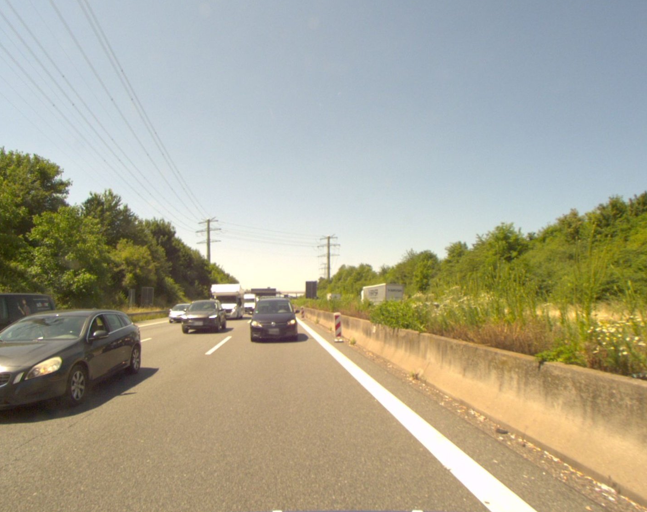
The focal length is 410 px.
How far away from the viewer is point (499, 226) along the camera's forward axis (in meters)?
59.3

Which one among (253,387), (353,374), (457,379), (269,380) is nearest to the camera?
(457,379)

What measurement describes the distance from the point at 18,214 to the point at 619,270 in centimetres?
4289

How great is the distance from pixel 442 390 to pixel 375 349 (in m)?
4.64

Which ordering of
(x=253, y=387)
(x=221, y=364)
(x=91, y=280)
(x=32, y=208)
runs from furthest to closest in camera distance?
(x=32, y=208) > (x=91, y=280) > (x=221, y=364) > (x=253, y=387)

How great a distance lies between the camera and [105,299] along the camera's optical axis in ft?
128

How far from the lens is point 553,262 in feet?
140

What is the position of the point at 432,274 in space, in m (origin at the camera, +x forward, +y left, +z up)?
(77.48, -18.94, -3.81)

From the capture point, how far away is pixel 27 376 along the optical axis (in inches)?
196

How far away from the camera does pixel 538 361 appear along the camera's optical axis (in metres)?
4.74

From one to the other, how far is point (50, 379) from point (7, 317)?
6539 millimetres

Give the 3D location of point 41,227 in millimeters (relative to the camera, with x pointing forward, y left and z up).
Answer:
(30793, 22412, 2266)

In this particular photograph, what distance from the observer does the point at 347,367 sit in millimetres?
9772

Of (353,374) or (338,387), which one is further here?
(353,374)

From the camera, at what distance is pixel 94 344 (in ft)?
21.0

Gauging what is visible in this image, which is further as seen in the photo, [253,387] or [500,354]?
[253,387]

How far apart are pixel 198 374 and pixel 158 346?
22.9ft

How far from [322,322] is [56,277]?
22.8 meters

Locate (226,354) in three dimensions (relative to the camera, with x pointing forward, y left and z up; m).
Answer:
(12.39, 3.09, -3.07)

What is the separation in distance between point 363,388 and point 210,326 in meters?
13.4

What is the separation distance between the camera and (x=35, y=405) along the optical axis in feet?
16.3

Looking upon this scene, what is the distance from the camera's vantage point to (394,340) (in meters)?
9.71

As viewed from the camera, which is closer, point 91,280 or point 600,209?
point 91,280
